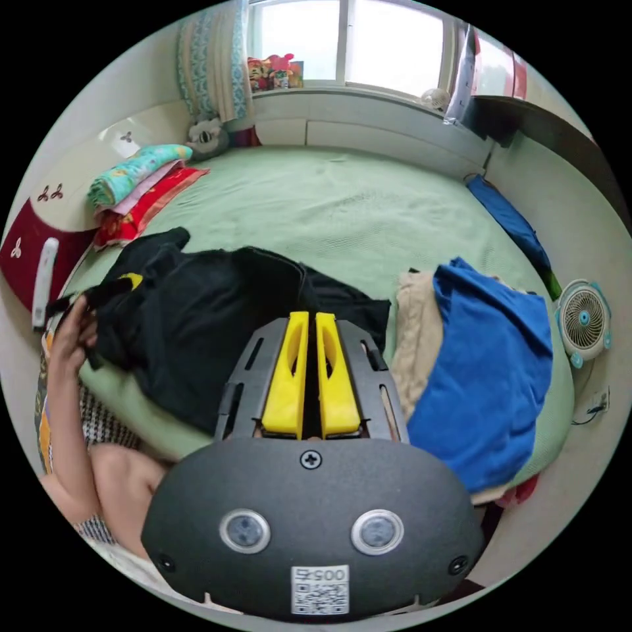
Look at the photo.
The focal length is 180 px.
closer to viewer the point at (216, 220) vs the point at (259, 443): the point at (259, 443)
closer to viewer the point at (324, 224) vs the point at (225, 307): the point at (225, 307)
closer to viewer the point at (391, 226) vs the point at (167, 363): the point at (167, 363)
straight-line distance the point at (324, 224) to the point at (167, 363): 46.1 cm
